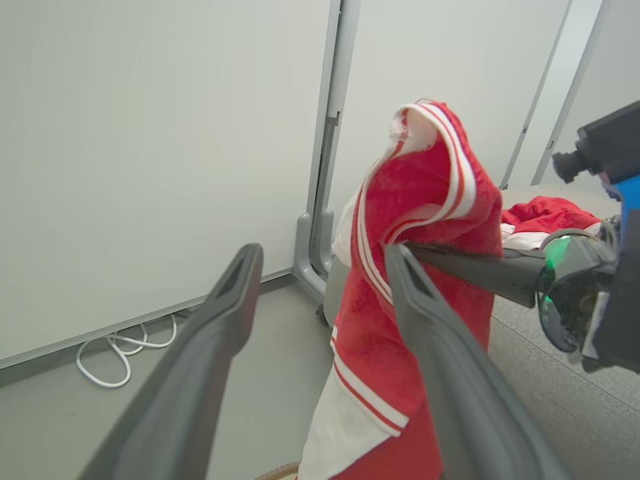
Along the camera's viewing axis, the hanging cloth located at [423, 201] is 151 mm out.
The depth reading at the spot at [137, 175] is 572 mm.
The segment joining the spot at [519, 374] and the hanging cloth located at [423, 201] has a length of 336 mm.
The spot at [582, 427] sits 321 mm from the camera.
